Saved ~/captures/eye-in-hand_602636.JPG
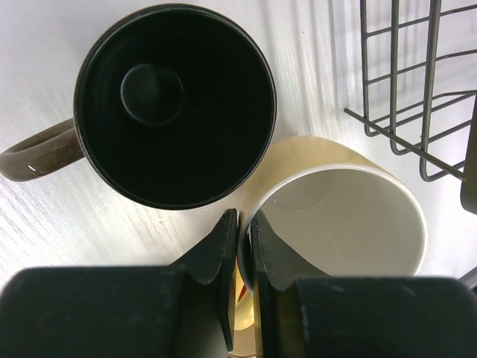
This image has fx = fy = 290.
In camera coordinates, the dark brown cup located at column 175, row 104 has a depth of 170 mm.
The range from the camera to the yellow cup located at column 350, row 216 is 169 mm.
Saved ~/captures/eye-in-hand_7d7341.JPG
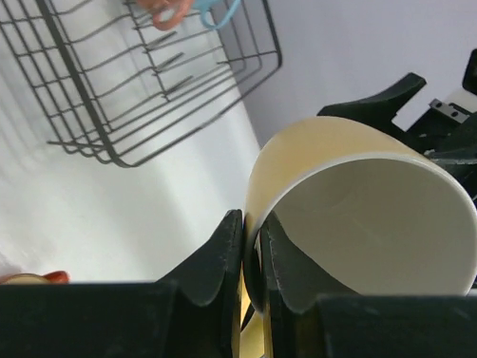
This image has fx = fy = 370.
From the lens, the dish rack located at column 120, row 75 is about 464 mm away.
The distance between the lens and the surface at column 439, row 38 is 570 mm.
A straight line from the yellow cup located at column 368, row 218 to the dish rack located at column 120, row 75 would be 383 mm long.
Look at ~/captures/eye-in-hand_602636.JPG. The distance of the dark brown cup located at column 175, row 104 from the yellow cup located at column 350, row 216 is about 121 mm.
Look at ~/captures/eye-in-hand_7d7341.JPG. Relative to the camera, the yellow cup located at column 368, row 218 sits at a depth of 183 mm.
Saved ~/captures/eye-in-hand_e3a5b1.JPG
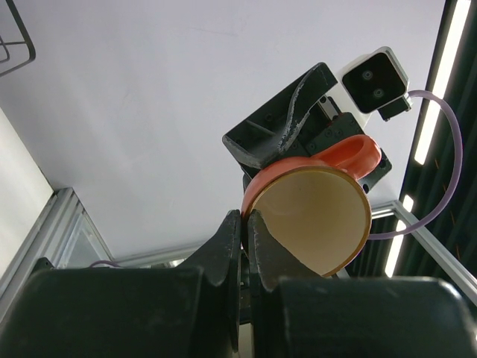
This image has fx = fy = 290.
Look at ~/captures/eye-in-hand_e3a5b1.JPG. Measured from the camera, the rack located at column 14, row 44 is 528 mm away.
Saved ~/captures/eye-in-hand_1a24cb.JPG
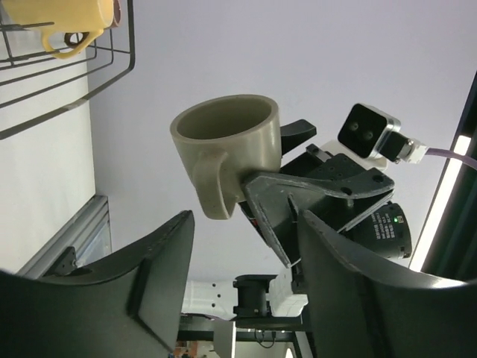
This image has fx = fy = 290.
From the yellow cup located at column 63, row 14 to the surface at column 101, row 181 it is 487 mm.
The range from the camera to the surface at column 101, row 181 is 758 mm.
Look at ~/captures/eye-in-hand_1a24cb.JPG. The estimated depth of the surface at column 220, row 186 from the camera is 159 mm.
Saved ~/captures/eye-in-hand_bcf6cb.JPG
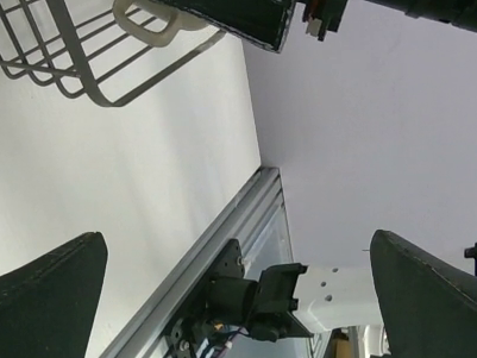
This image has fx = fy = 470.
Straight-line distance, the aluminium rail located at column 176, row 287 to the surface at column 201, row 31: 323 mm.
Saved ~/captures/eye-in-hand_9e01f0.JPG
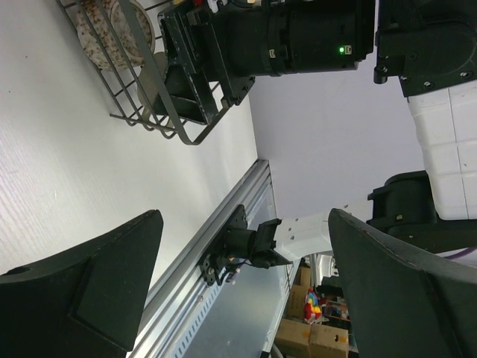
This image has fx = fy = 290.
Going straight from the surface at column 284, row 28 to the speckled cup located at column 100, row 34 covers 181 mm.
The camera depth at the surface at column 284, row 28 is 215 mm.
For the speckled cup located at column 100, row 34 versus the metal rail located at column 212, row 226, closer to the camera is the speckled cup.
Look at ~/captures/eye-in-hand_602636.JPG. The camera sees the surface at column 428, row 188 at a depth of 313 mm.
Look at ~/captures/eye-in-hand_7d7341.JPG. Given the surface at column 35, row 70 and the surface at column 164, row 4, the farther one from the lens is the surface at column 164, row 4.
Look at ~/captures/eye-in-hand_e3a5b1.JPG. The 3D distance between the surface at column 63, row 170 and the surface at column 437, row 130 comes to 2412 mm.
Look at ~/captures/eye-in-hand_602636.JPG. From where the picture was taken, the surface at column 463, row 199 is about 143 mm away.
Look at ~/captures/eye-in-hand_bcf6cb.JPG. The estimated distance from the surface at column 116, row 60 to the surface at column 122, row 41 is 20 mm.
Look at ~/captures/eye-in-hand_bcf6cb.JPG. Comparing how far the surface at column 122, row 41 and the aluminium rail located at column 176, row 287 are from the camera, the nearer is the surface at column 122, row 41.
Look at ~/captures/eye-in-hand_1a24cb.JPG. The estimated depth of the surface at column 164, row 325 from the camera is 98 mm.
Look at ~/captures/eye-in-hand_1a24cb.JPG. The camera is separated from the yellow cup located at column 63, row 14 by 343 mm.
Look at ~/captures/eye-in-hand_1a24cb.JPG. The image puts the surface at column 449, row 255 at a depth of 2032 mm.
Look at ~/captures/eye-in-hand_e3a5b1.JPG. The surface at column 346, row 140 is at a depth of 154 mm.
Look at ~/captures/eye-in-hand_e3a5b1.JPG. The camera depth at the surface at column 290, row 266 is 80 mm.
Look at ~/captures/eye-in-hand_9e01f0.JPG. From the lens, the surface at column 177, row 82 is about 260 mm away.
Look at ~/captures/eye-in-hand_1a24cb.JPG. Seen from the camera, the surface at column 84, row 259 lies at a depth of 659 mm.
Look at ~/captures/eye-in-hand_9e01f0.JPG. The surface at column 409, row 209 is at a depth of 349 mm.
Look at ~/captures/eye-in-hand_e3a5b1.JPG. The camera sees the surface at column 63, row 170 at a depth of 688 mm.
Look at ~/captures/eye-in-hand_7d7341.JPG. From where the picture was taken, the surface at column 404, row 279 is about 156 mm away.
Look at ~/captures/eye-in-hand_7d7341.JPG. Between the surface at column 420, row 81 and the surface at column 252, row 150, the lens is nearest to the surface at column 420, row 81.
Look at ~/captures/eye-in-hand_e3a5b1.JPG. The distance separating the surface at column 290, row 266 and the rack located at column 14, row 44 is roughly 677 mm.
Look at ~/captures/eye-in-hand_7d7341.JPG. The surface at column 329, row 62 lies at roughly 669 mm from the camera.
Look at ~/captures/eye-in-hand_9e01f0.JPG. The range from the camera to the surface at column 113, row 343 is 96 mm.
